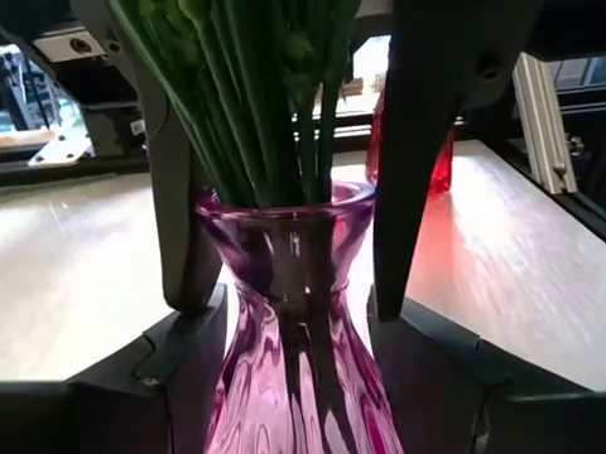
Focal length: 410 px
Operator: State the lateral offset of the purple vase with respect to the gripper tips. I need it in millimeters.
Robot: 2 left
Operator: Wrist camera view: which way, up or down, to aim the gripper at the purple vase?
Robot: down
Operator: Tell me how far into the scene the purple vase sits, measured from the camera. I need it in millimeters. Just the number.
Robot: 95
